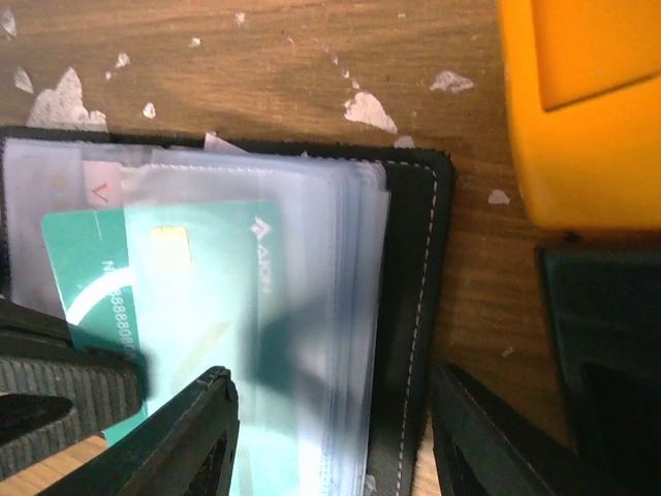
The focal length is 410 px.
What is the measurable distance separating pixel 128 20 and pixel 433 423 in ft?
0.46

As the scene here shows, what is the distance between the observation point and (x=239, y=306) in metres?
0.10

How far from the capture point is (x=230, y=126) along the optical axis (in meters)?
0.11

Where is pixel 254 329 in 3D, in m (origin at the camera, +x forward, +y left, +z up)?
(0.097, 0.019, -0.019)

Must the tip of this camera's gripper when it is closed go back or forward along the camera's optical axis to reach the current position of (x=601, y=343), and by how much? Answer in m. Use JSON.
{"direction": "back", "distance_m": 0.047}

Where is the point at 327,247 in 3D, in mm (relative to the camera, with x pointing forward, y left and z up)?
(86, 1, 0)

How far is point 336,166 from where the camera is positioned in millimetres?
83

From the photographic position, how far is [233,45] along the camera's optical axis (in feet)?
0.34

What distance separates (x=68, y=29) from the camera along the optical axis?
0.13 metres

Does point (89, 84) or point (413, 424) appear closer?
point (413, 424)

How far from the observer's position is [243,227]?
3.62 inches

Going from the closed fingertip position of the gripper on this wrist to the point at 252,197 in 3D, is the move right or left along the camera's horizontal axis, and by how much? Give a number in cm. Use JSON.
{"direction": "left", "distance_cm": 1.8}

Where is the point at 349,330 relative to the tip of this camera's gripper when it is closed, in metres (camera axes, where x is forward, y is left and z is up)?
(-0.005, -0.003, 0.015)

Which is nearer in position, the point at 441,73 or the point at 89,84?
the point at 441,73

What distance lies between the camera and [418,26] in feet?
0.29

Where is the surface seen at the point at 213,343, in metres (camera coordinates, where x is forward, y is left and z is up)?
(0.101, 0.030, -0.024)

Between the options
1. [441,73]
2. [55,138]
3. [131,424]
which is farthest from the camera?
[55,138]

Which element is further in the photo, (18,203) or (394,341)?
(18,203)

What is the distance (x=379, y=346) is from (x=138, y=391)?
0.205ft

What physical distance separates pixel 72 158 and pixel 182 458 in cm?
10.7

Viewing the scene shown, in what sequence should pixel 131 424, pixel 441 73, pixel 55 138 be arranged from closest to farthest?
pixel 441 73 → pixel 131 424 → pixel 55 138

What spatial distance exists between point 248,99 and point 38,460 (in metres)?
0.10

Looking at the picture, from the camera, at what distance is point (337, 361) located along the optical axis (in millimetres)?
92

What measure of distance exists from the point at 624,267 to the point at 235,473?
10.6cm

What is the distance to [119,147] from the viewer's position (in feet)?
0.40

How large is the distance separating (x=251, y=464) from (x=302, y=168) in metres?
0.08

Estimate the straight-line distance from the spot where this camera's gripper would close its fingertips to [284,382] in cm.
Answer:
1.2
